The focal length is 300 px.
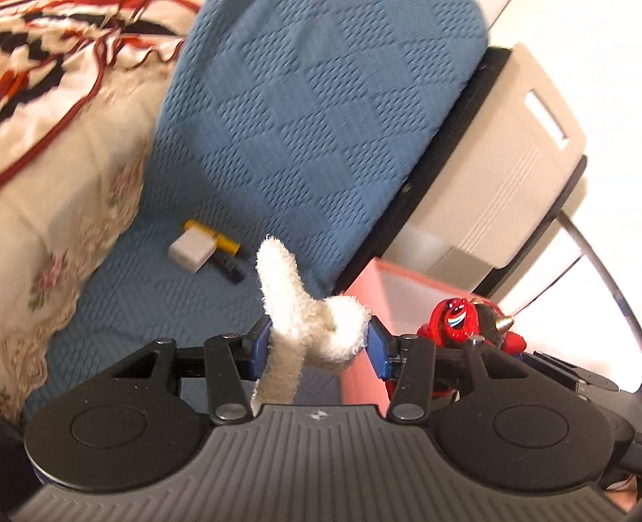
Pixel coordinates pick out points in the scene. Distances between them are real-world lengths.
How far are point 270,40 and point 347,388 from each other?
0.49m

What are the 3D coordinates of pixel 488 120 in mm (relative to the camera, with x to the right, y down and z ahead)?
(252, -201, 371)

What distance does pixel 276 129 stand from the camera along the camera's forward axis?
0.39 m

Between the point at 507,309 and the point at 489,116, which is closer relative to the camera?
the point at 489,116

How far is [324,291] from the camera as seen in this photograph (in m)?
0.53

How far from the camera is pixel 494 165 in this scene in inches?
16.60

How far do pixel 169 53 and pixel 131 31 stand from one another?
0.38m

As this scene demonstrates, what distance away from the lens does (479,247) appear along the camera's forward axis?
20.55 inches

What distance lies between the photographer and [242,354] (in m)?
0.10

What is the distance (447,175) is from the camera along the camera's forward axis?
0.42 metres

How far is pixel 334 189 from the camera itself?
0.44 meters

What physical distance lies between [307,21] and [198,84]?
0.17 metres

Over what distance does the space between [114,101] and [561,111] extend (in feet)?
2.43

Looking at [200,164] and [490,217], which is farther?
[490,217]

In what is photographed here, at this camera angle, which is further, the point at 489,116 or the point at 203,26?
the point at 489,116

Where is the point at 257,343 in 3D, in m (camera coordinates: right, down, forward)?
(-0.024, 0.034, 0.108)

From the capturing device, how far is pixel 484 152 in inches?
15.93

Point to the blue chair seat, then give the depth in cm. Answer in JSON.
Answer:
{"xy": [160, 304], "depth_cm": 36.1}
